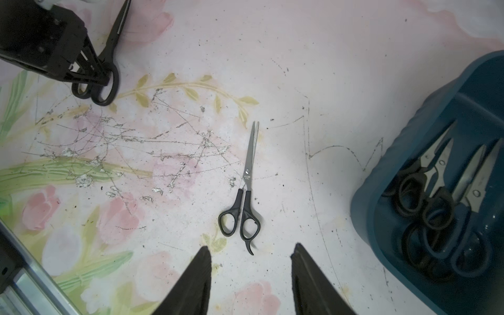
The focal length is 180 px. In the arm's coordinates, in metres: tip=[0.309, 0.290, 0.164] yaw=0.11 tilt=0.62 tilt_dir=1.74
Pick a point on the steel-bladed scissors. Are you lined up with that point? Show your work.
Steel-bladed scissors: pixel (247, 191)
Going straight down, the gripper lands at: (255, 211)
Gap right in the picture ≈ -0.010 m
Gap up in the picture ≈ 0.025 m
Picture right, in the arm's axes = (cos(yaw), sin(yaw)) = (cos(0.11), sin(0.11)) = (0.994, 0.110)
Picture up, in the arm's axes = (-sin(yaw), cos(yaw)) = (-0.110, 0.994)
Move = gap right · picture right + gap up · picture up = -0.010 · (0.994, 0.110) + 0.025 · (-0.110, 0.994) = (-0.013, 0.024) m
Target = tip + move = (0.309, 0.290) + (-0.013, 0.024) = (0.296, 0.314) m
Distance to move = √((-0.013)² + 0.024²) = 0.027 m
Lined up (within 0.02 m)? 0.027 ≥ 0.02, so no
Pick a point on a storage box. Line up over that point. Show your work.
Storage box: pixel (395, 163)
Going straight down, the gripper lands at: (255, 211)
Gap right in the picture ≈ 0.140 m
Gap up in the picture ≈ 0.054 m
Picture right, in the arm's axes = (cos(yaw), sin(yaw)) = (cos(0.11), sin(0.11)) = (0.994, 0.110)
Picture up, in the arm's axes = (-sin(yaw), cos(yaw)) = (-0.110, 0.994)
Move = gap right · picture right + gap up · picture up = 0.140 · (0.994, 0.110) + 0.054 · (-0.110, 0.994) = (0.133, 0.069) m
Target = tip + move = (0.309, 0.290) + (0.133, 0.069) = (0.442, 0.359) m
Distance to move = √(0.133² + 0.069²) = 0.150 m
Already lined up (within 0.02 m)? 0.150 ≥ 0.02, so no
